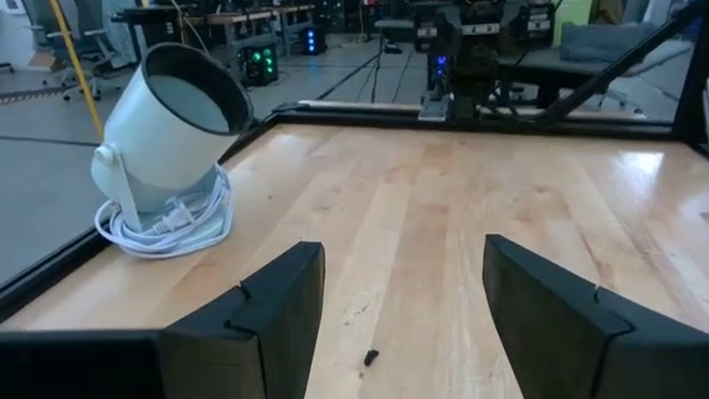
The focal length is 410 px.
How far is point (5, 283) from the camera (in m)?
0.34
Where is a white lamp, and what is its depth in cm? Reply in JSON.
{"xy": [154, 130], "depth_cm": 34.4}
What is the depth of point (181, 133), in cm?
34.4
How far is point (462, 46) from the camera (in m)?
0.56
